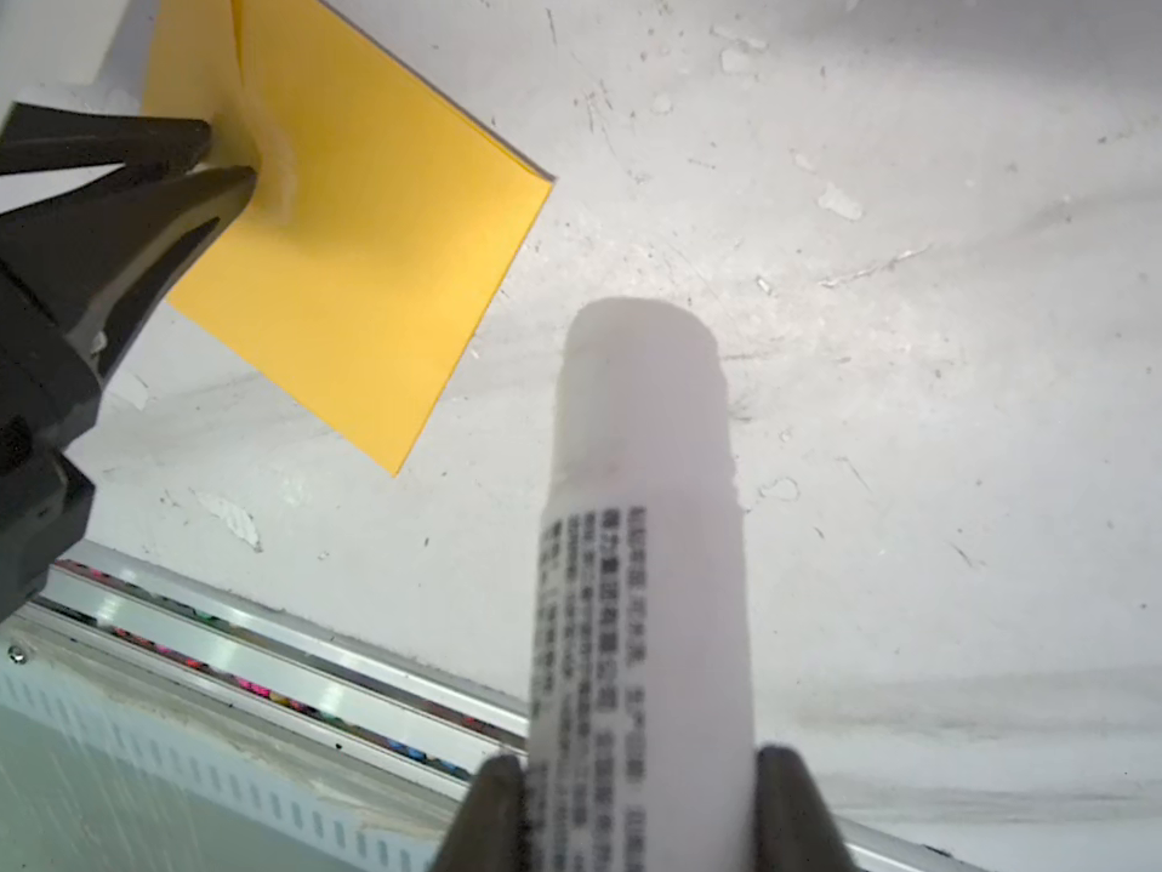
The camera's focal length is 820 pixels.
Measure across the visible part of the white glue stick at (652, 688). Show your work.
Physical size ≈ 2.3 cm
Edge pixels: (533, 688), (750, 688)
Apparent size = 750 − 533 = 217 px
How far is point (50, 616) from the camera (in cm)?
36.4
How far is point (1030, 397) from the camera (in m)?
0.181
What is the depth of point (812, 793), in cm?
8.3
